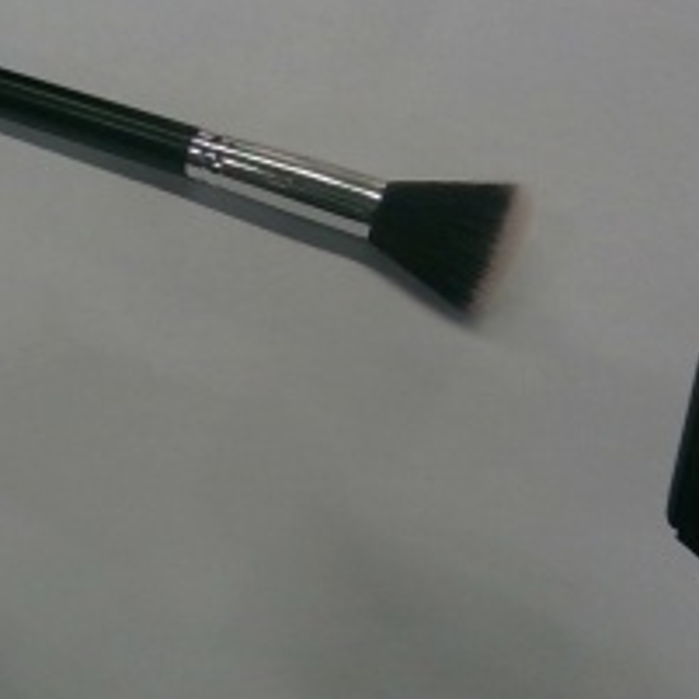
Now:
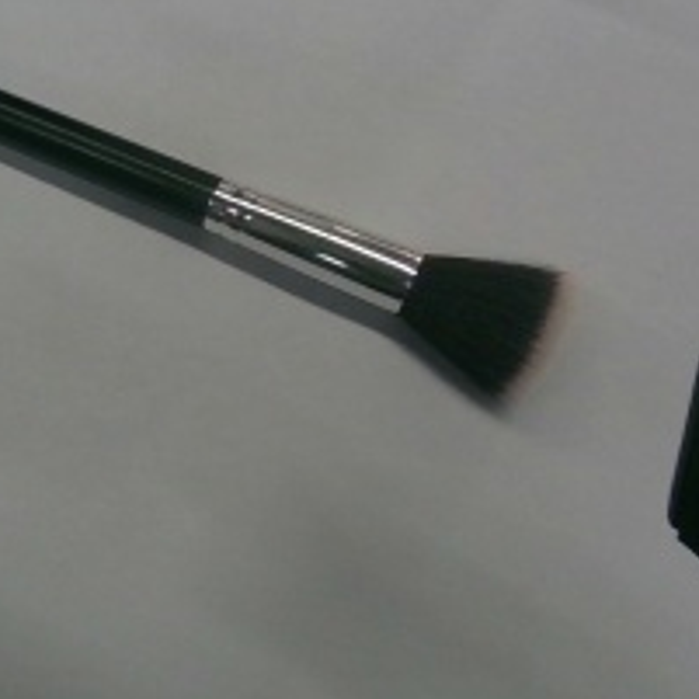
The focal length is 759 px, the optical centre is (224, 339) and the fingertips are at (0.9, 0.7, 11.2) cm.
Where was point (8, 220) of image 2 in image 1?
[11, 184]
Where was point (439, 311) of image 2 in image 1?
[406, 233]
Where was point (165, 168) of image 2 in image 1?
[150, 123]
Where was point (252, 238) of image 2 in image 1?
[231, 180]
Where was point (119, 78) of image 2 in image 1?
[111, 54]
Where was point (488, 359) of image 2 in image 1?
[453, 270]
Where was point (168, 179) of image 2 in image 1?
[153, 132]
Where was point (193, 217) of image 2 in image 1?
[177, 167]
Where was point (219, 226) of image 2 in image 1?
[201, 172]
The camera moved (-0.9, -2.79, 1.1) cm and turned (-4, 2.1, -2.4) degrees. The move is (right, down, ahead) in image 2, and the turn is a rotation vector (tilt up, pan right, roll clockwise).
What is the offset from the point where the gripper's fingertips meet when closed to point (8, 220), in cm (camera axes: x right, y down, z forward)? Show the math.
In image 1: (11, 184)
Lens distortion: small
Corrected for the turn = (11, 184) rotated by (4, -2.1, 2.4) degrees = (-15, 116)
Disparity in y = 116 − 220 = -104 px
Pixels from centre = 116 − 339 = -223 px
Depth = (focal length × move down − pixels from centre × move ahead) ÷ disparity = (759 × (-2.79) − (-223) × 1.1) ÷ (-104) = (-2117.61 − (-245.3)) ÷ (-104) = -1872.31 ÷ (-104) = 18.0 cm
Right of the camera = (x − centre x) × depth ÷ focal length = (8 − 224) × 18.0 ÷ 759 = -5.1 cm
Down from the camera = (y − centre y) × depth ÷ focal length = (220 − 339) × 18.0 ÷ 759 = -2.8 cm
From the fingertips = (right, down, depth) − fingertips = (-5.1, -2.8, 18.0) − (0.9, 0.7, 11.2) = (-6.0, -3.5, 6.8) cm
Between the fingers? no
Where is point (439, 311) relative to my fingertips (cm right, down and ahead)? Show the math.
In image 1: (406, 233)
Lens distortion: small
Corrected for the turn = (406, 233) rotated by (4, -2.1, 2.4) degrees = (384, 187)
Disparity in y = 187 − 311 = -124 px
Pixels from centre = 187 − 339 = -152 px
Depth = (focal length × move down − pixels from centre × move ahead) ÷ disparity = (759 × (-2.79) − (-152) × 1.1) ÷ (-124) = (-2117.61 − (-167.2)) ÷ (-124) = -1950.41 ÷ (-124) = 15.7 cm
Right of the camera = (x − centre x) × depth ÷ focal length = (439 − 224) × 15.7 ÷ 759 = 4.4 cm
Down from the camera = (y − centre y) × depth ÷ focal length = (311 − 339) × 15.7 ÷ 759 = -0.6 cm
From the fingertips = (right, down, depth) − fingertips = (4.4, -0.6, 15.7) − (0.9, 0.7, 11.2) = (3.5, -1.3, 4.5) cm
Between the fingers? no
